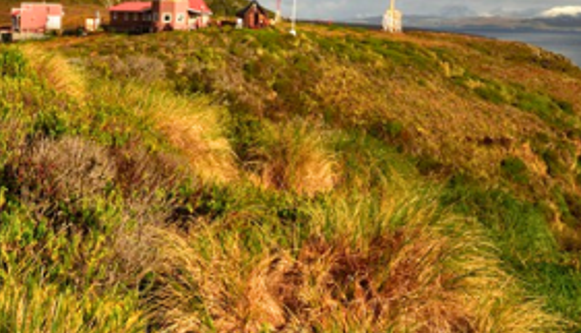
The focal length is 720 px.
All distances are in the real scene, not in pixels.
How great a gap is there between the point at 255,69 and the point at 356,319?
14703mm

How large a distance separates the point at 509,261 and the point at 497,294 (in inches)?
134

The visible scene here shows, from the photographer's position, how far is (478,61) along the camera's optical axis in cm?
3783

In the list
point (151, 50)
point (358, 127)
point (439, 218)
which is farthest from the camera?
point (151, 50)

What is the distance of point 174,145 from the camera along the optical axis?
952 cm

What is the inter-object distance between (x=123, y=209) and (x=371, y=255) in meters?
2.27

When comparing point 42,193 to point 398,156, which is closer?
point 42,193

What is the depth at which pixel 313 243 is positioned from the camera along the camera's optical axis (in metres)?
6.73

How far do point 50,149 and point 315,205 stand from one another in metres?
2.87

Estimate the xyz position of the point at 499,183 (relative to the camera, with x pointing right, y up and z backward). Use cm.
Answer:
(471, -34, -1668)

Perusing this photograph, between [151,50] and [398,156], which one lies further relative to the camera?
[151,50]

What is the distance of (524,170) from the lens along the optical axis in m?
19.0

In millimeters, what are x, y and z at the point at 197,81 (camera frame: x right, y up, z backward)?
(-2301, 2104, -17595)

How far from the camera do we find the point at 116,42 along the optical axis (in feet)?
74.7

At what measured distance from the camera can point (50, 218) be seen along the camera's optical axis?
19.2ft

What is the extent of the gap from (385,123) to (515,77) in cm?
1914

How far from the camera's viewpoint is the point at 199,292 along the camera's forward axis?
219 inches

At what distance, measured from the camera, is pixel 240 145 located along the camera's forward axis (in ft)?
40.0

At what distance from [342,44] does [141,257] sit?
913 inches

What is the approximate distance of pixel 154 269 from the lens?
18.6 feet

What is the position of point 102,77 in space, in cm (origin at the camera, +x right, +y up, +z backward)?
(-407, 193, -1533)

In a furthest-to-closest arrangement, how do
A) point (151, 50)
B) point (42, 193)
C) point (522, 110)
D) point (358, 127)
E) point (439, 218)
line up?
point (522, 110) → point (151, 50) → point (358, 127) → point (439, 218) → point (42, 193)
